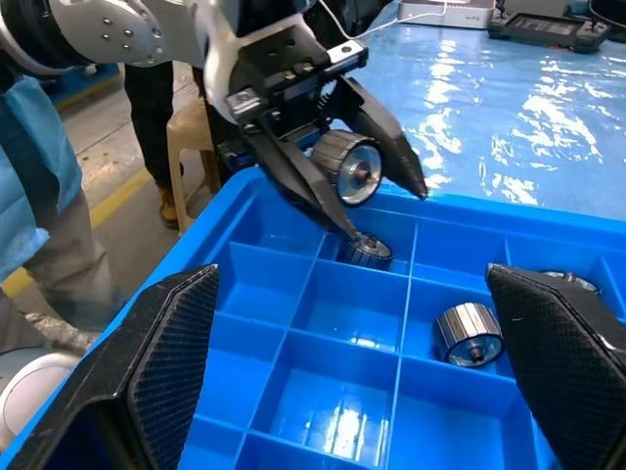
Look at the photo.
**Looking at this photo, what's the depth of the point at [554, 247]?
a: 324 mm
b: 230 mm**
b

**Looking at this photo, what's the depth of the point at [476, 453]?
a: 377 mm
b: 175 mm
c: 82 mm**
b

**Looking at this photo, what's the depth of the point at [347, 98]?
a: 205 mm
b: 131 mm**
a

**Looking at this photo, what's the depth of the point at [132, 404]?
a: 34 mm
b: 59 mm**
b

